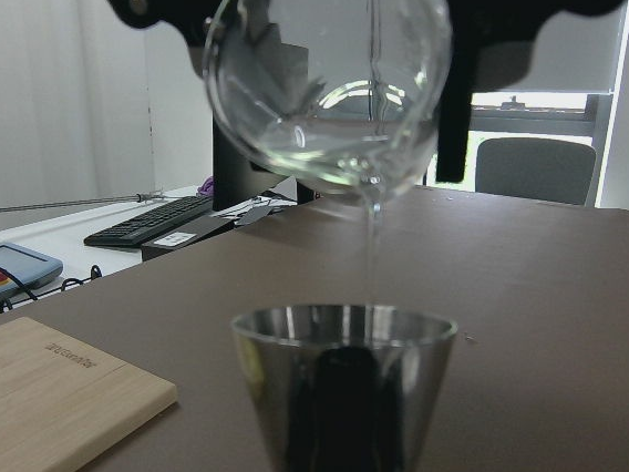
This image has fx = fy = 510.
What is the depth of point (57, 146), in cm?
260.4
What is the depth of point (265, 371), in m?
0.092
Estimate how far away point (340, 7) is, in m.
0.097
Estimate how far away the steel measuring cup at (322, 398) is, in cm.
9.8
